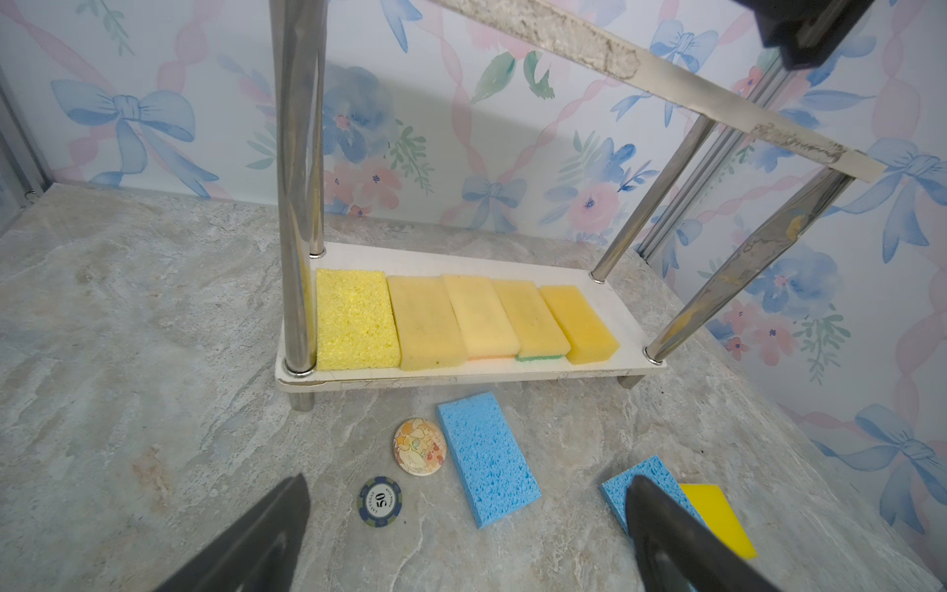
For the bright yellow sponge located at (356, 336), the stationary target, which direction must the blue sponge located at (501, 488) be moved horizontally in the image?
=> left
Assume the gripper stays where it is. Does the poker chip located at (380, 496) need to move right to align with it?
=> yep
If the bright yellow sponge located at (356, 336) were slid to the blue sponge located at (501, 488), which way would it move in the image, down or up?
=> down
